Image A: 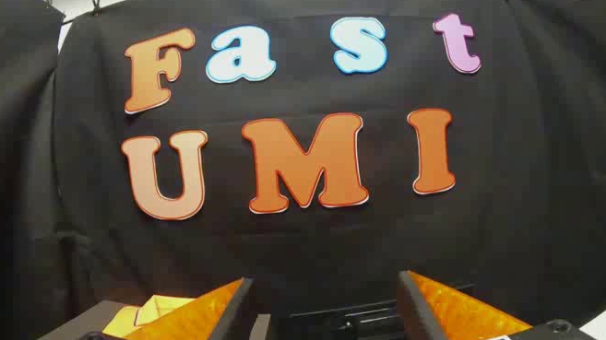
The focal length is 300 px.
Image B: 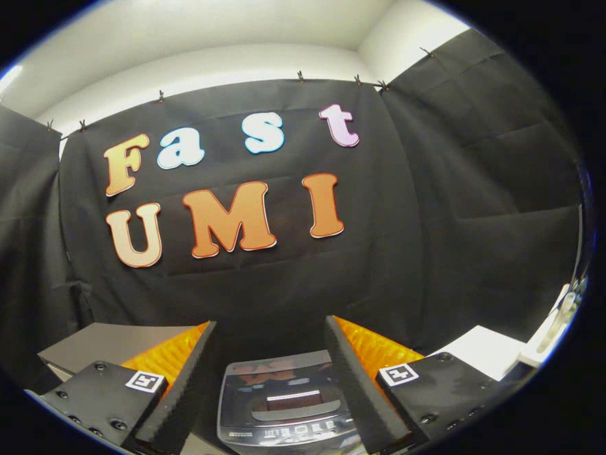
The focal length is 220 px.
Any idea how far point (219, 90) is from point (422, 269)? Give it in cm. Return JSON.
{"result_cm": 165.6}

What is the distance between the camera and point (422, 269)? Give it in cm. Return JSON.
{"result_cm": 116.8}

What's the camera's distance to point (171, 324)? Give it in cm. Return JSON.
{"result_cm": 82.4}

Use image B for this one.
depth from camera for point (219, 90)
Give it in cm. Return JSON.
{"result_cm": 92.2}

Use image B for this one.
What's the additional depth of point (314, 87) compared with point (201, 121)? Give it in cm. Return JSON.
{"result_cm": 17.6}

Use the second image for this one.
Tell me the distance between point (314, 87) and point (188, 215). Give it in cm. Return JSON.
{"result_cm": 110.2}

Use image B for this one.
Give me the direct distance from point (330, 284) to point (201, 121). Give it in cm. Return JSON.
{"result_cm": 111.0}

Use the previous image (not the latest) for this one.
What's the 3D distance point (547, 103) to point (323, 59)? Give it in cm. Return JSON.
{"result_cm": 100.9}

